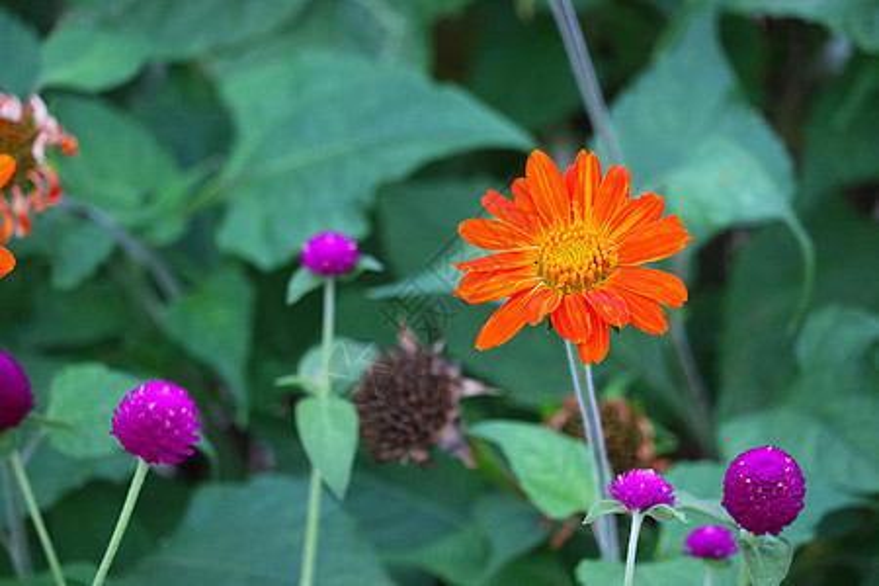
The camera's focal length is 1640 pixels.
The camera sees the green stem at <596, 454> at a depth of 47.0 centimetres.
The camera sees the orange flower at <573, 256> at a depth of 41.8 centimetres.
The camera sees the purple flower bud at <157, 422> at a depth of 41.1 centimetres.
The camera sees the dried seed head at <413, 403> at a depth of 54.4 centimetres.
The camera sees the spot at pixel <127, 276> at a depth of 76.8 centimetres.
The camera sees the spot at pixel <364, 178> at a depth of 75.6 centimetres.
